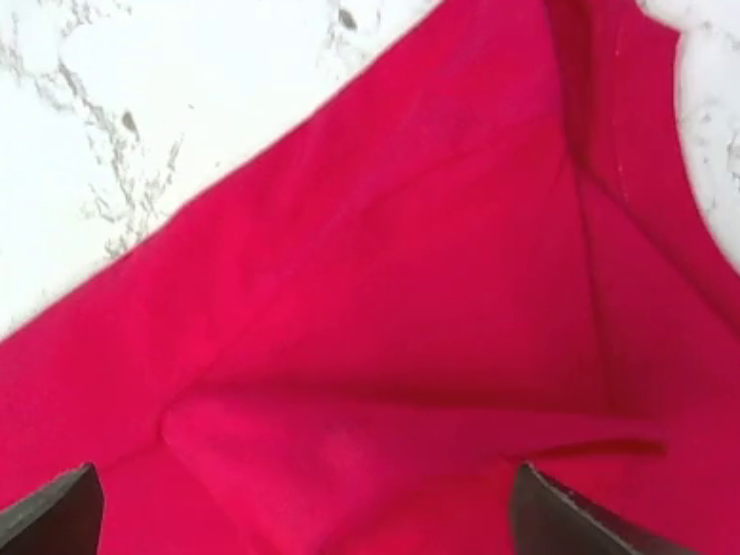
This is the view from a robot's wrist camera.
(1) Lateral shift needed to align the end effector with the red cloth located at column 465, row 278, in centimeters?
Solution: 6.0 cm to the right
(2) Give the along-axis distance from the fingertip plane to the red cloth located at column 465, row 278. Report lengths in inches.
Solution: ~5.1 in
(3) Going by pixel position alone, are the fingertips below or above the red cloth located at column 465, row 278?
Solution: below
